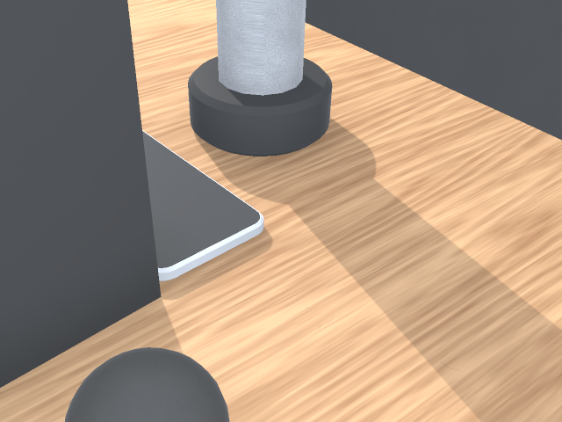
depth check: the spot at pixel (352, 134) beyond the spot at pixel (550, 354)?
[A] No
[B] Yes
[B]
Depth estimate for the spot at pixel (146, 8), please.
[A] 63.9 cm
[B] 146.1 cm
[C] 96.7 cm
[A]
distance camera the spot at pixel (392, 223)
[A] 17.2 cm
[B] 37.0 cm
[B]
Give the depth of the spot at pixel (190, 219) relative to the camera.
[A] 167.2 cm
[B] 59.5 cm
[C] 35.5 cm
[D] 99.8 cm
[C]
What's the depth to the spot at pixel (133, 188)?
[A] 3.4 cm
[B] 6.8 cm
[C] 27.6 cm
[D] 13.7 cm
[C]
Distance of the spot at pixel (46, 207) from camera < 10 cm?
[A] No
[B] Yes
[A]
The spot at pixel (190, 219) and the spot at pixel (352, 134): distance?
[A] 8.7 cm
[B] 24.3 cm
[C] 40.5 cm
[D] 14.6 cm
[D]
